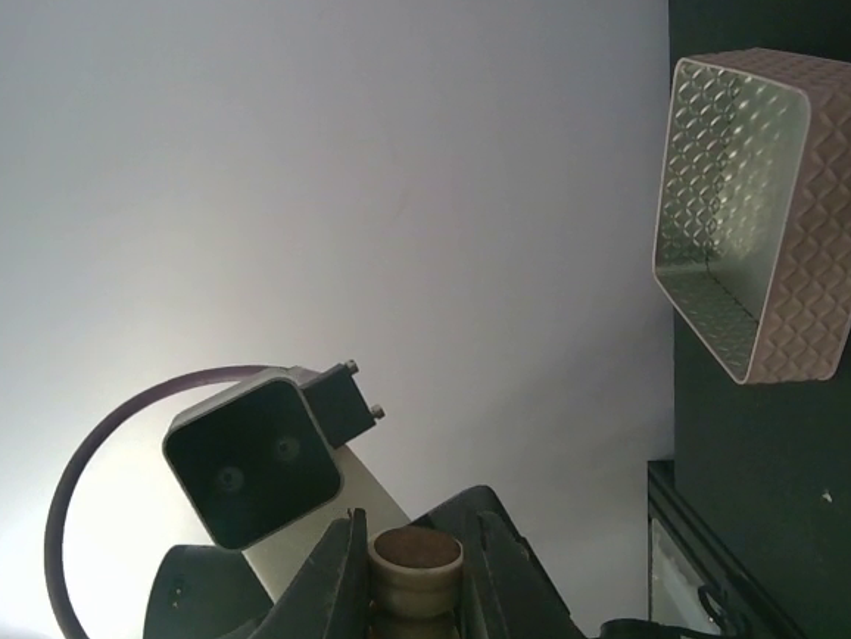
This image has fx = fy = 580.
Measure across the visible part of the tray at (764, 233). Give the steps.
Real size ≈ 19.2 cm
Edges: (752, 381), (782, 53)
Apparent size = √((782 - 752)² + (381 - 53)²) = 329 px
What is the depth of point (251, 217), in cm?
67.2
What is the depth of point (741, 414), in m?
0.455
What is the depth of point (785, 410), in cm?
39.3
